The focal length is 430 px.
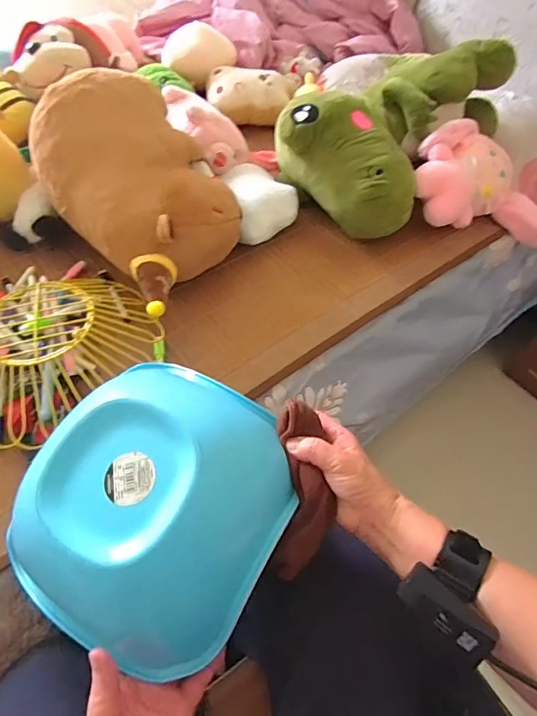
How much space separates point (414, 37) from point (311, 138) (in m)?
0.640

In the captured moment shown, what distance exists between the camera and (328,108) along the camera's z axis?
2.374 ft

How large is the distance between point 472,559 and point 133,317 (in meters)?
0.514

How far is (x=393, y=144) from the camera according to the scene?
71.7 cm

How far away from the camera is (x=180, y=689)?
372mm

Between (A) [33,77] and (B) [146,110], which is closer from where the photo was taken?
(B) [146,110]

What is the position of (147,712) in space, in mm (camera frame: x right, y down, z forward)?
(-98, 288, 351)

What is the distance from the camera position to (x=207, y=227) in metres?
0.627

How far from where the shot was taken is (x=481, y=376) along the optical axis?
1285mm

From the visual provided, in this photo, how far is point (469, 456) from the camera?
1.382 meters

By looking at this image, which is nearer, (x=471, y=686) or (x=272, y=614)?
(x=471, y=686)

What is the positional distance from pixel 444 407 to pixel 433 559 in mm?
1105

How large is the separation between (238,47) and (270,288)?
2.268 feet

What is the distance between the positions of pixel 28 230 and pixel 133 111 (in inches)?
9.96

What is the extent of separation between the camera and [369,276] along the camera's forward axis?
2.373ft

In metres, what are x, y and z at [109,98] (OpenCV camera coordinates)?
(-0.227, -0.370, 0.618)

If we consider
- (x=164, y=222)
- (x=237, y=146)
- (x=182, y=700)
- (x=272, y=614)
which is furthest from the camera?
(x=237, y=146)

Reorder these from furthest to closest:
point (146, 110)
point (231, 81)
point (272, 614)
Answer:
point (231, 81) → point (146, 110) → point (272, 614)

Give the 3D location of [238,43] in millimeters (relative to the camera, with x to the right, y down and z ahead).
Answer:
(-70, -738, 1019)

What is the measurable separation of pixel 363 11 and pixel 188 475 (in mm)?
1249

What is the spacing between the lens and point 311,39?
1.173m

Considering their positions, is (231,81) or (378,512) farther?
(231,81)

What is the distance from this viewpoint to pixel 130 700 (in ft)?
1.163
